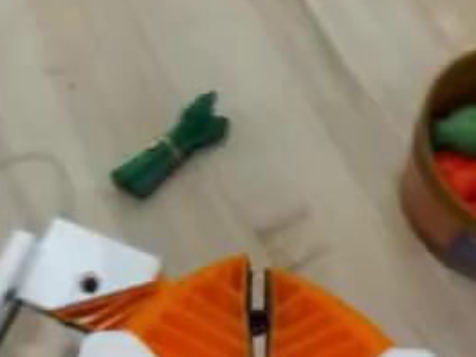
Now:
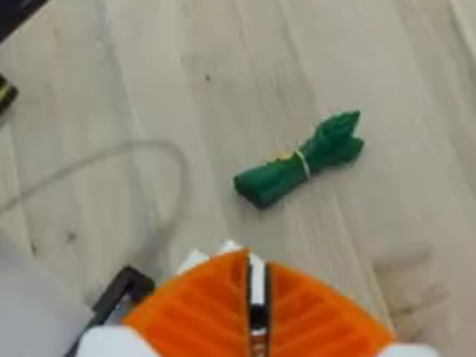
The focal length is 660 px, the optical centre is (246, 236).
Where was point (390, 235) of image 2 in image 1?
[266, 201]
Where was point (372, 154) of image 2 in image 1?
[238, 129]
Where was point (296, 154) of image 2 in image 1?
[162, 140]
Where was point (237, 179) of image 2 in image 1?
[113, 175]
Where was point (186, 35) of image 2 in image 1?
[46, 49]
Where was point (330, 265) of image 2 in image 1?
[214, 240]
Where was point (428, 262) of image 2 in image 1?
[305, 219]
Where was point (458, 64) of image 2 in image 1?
[308, 32]
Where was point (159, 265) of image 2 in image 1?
hidden
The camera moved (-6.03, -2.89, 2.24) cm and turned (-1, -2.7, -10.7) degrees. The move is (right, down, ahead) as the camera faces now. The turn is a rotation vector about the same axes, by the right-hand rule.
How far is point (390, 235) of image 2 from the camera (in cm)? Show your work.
In image 1: (266, 201)
Lens distortion: small
Corrected for the turn = (266, 201) rotated by (1, 2.7, 10.7) degrees = (304, 197)
Shift in x = 304 - 390 = -86 px
Pixels from centre = 304 - 246 = 58 px
Depth = (focal length · move right - pixels from centre · move ahead) / shift = (660 · (-6.03) - 58 · 2.24) / (-86) = (-3979.8 - 129.92) / (-86) = -4109.72 / (-86) = 47.8 cm
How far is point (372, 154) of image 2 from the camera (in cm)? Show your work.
In image 1: (238, 129)
Lens distortion: small
Corrected for the turn = (238, 129) rotated by (1, 2.7, 10.7) degrees = (290, 120)
Shift in x = 290 - 372 = -82 px
Pixels from centre = 290 - 246 = 44 px
Depth = (focal length · move right - pixels from centre · move ahead) / shift = (660 · (-6.03) - 44 · 2.24) / (-82) = (-3979.8 - 98.56) / (-82) = -4078.36 / (-82) = 49.7 cm
